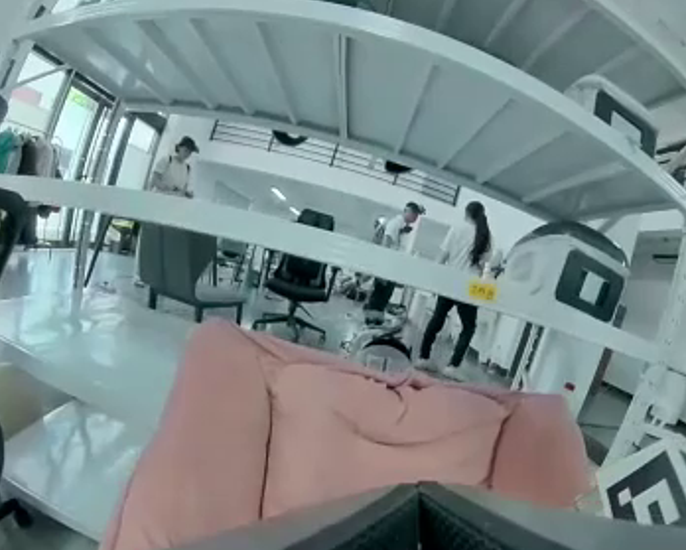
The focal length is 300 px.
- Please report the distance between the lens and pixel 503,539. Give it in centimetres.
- around 4.5 cm
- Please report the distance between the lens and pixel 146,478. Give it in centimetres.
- around 25.0 cm
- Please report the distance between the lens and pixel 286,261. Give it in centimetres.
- around 263.1 cm
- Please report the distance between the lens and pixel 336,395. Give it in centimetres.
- around 39.4 cm
